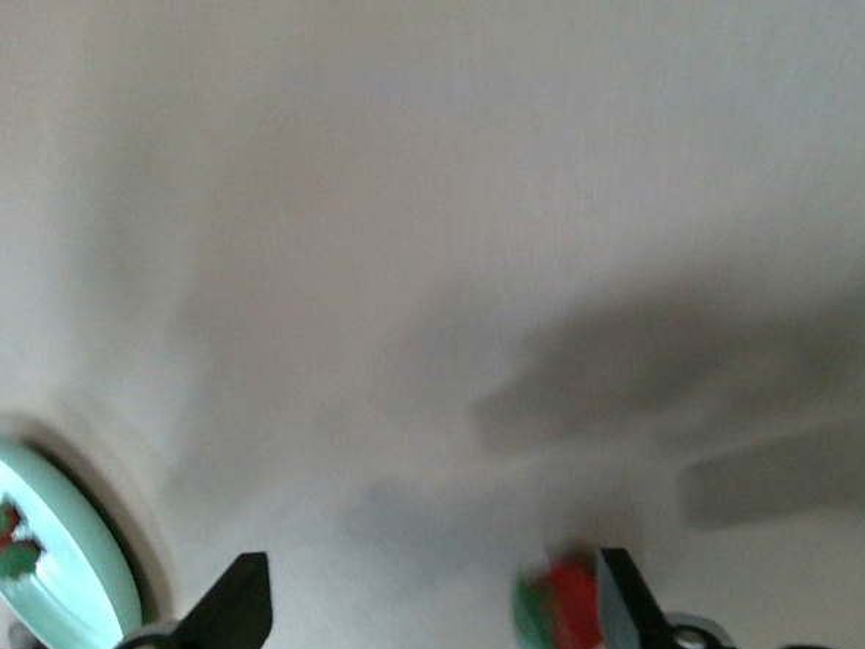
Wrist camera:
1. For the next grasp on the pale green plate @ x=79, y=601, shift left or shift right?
left
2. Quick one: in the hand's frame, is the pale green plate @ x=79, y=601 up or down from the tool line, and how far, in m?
down by 0.147
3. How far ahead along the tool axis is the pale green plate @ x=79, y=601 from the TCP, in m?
0.230
